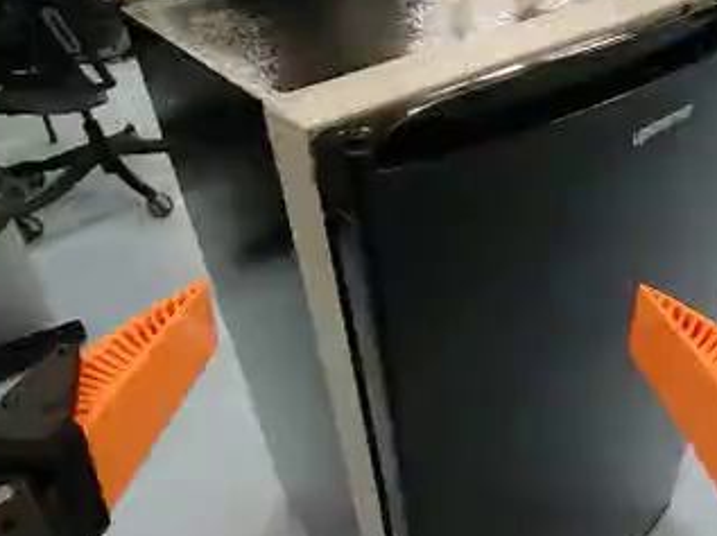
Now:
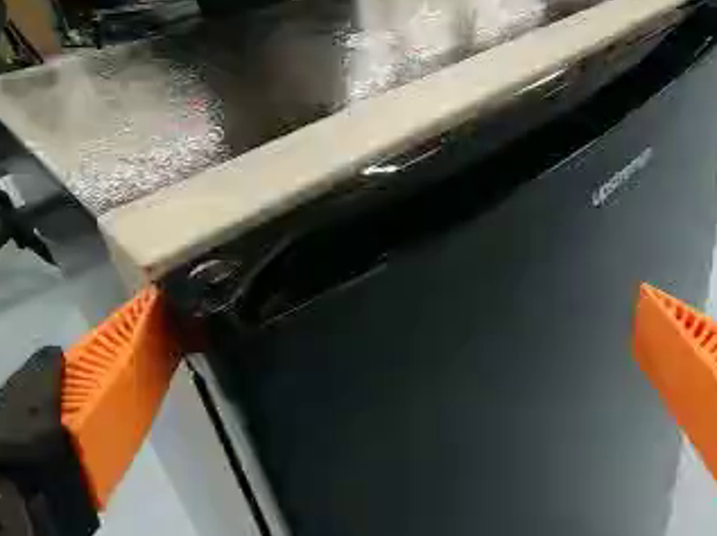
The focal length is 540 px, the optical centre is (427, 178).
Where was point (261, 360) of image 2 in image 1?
[385, 201]
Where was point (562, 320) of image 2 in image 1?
[600, 237]
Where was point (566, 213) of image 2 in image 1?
[612, 146]
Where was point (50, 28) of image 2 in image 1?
out of view
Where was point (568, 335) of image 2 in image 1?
[604, 253]
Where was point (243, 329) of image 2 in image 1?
[378, 174]
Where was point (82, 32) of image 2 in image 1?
out of view
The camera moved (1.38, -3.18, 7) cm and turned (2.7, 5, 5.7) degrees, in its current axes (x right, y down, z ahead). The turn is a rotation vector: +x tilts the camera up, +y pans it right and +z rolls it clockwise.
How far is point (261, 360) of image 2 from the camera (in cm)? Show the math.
In image 1: (385, 201)
Lens distortion: small
Without the rotation = (385, 201) rotated by (-2.7, -5, -5.7) degrees = (341, 233)
Disparity in y = 233 − 360 = -127 px
Pixels from centre = 233 − 178 = 55 px
Depth = (focal length × move down − pixels from centre × move ahead) / disparity = (540 × (-3.18) − 55 × 7) / (-127) = (-1717.2 − 385) / (-127) = -2102.2 / (-127) = 16.6 cm
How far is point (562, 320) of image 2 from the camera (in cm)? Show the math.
In image 1: (600, 237)
Lens distortion: small
Without the rotation = (600, 237) rotated by (-2.7, -5, -5.7) degrees = (556, 246)
Disparity in y = 246 − 320 = -74 px
Pixels from centre = 246 − 178 = 68 px
Depth = (focal length × move down − pixels from centre × move ahead) / disparity = (540 × (-3.18) − 68 × 7) / (-74) = (-1717.2 − 476) / (-74) = -2193.2 / (-74) = 29.6 cm
